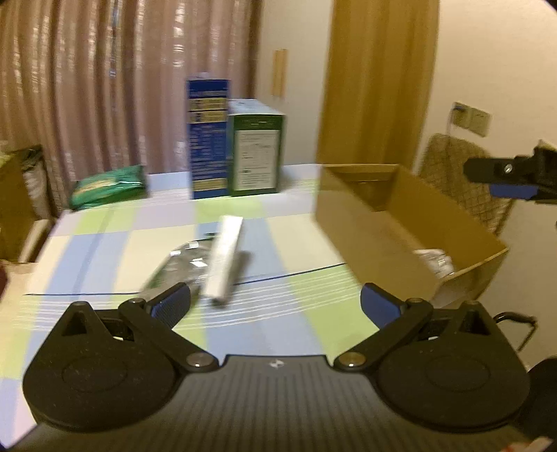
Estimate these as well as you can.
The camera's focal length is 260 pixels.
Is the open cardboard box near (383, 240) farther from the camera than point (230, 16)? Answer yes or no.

No.

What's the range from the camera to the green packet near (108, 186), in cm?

Around 53.3 cm.

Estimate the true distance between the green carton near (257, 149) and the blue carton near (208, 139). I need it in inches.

Around 4.5 in.

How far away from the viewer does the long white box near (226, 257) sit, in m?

Around 0.362 m.

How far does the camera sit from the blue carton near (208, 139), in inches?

Around 21.0 in.

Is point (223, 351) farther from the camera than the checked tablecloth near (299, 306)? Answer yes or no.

No.

